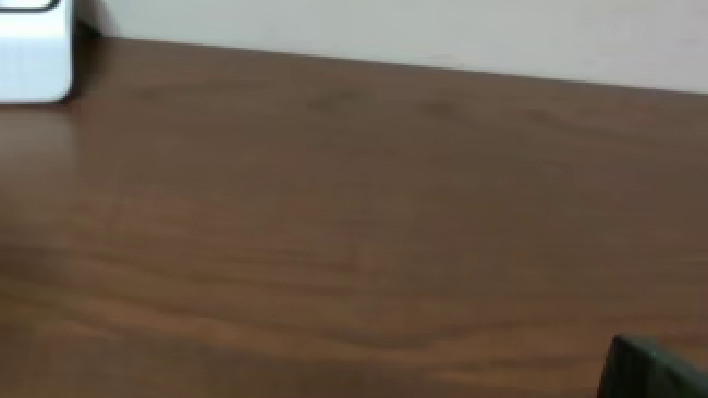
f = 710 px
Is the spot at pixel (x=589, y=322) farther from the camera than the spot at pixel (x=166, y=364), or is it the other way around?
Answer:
the spot at pixel (x=589, y=322)
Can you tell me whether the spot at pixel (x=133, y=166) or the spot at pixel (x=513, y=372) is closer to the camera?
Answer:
the spot at pixel (x=513, y=372)
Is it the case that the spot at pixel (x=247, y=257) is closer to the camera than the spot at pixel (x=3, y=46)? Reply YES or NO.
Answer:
YES
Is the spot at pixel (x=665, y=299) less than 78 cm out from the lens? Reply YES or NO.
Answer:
YES
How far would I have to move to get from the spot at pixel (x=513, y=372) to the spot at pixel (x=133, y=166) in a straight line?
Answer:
24.4 cm
